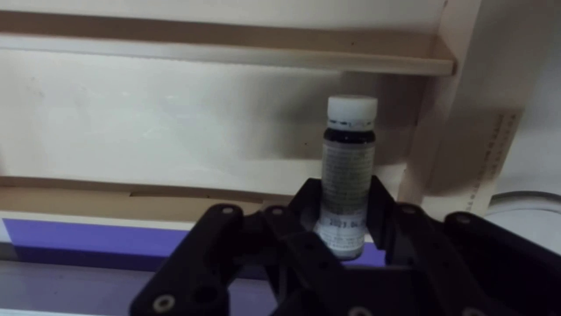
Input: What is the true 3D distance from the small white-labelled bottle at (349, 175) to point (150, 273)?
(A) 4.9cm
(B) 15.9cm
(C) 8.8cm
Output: B
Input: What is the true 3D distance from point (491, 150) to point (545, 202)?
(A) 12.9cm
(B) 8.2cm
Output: B
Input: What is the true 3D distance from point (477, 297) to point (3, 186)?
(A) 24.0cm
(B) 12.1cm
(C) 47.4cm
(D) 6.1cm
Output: A
